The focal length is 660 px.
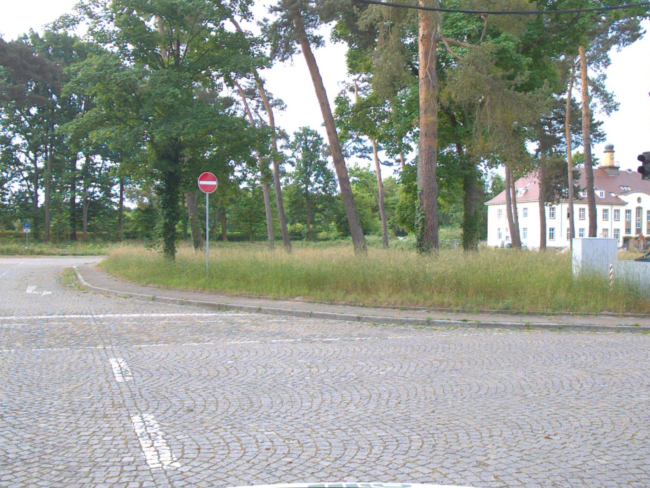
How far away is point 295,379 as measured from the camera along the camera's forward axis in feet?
24.3

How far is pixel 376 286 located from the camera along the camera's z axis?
16.1m

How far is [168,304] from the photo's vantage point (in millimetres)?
16727

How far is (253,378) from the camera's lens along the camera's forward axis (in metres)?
7.50

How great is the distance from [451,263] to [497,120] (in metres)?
3.46

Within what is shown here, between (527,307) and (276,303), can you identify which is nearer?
(527,307)

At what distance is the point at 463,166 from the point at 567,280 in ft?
42.2

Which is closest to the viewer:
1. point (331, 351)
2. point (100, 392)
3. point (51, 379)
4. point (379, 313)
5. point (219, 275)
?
point (100, 392)

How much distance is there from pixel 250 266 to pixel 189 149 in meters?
9.50

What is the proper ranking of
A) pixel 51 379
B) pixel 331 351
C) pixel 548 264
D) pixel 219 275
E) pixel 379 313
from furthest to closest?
pixel 219 275 > pixel 548 264 > pixel 379 313 > pixel 331 351 > pixel 51 379

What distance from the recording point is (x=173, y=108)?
23.2 metres

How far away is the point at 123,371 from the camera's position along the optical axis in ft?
25.3

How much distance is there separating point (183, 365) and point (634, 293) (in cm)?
1046

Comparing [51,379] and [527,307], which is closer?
[51,379]

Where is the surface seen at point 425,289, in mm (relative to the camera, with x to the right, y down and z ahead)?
(2399, 1034, 15615)

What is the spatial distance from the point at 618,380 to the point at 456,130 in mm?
19258

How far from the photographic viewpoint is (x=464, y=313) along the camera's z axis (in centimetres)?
1440

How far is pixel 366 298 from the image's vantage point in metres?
15.6

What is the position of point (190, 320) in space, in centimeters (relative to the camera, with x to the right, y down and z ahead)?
(-267, 144, 1304)

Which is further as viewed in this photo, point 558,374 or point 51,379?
point 558,374

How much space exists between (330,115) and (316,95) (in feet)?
2.96

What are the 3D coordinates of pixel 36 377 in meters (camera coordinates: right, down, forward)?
(-3.21, 1.41, 7.31)

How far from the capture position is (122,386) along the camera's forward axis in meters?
6.93
